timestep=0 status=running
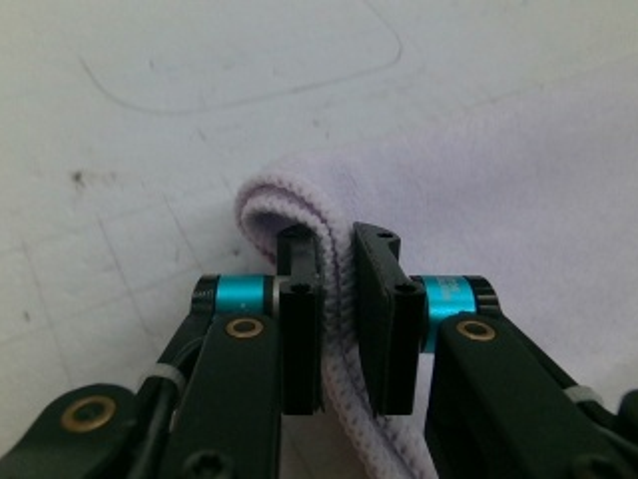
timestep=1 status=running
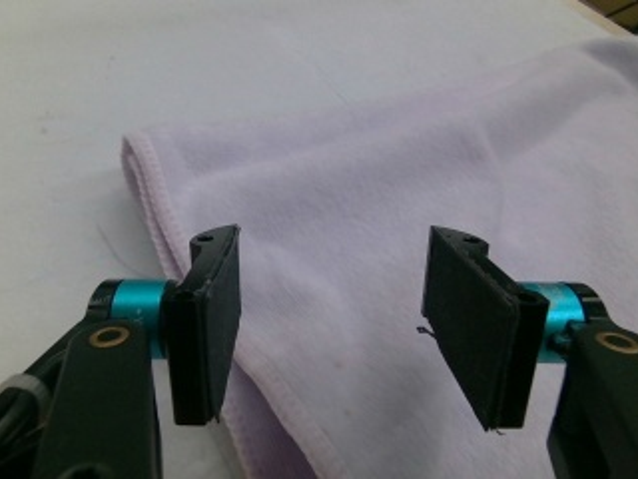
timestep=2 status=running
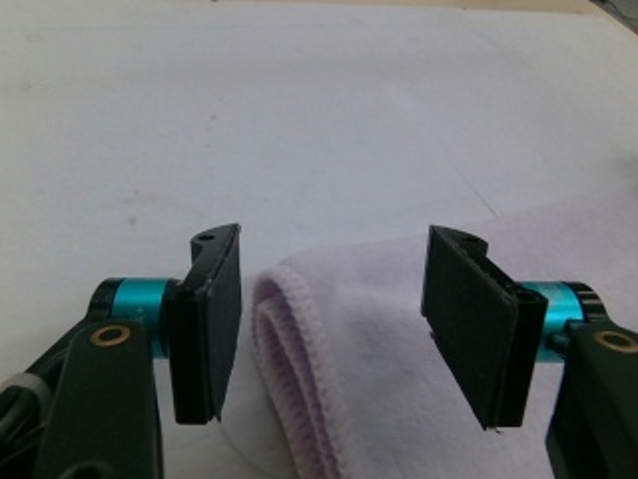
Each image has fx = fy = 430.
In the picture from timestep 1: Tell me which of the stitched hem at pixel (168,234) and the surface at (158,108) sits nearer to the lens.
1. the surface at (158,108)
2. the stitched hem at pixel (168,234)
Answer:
2
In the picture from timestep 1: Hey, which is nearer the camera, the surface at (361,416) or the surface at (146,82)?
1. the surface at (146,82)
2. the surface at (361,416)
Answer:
2
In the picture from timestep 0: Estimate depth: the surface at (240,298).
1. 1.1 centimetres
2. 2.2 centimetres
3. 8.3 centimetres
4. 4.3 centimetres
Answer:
3
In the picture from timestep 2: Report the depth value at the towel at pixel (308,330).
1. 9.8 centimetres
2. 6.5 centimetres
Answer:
1
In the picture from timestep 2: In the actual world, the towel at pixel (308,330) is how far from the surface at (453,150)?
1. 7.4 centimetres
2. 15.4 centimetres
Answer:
2
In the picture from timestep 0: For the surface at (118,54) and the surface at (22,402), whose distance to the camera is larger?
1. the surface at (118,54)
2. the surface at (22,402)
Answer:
1
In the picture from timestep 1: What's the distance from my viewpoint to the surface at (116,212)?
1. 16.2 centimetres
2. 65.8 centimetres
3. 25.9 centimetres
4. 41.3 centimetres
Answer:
1
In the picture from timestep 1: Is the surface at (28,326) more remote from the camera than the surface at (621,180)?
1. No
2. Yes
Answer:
1
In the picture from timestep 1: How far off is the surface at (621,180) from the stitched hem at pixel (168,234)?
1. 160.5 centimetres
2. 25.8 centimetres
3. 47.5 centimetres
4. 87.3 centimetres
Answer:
2
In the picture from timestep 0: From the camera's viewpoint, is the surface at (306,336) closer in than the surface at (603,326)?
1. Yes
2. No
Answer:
1
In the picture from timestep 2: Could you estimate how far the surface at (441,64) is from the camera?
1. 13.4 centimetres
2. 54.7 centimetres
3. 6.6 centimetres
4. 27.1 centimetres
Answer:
4
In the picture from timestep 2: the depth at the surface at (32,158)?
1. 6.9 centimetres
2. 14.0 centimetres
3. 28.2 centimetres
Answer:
2
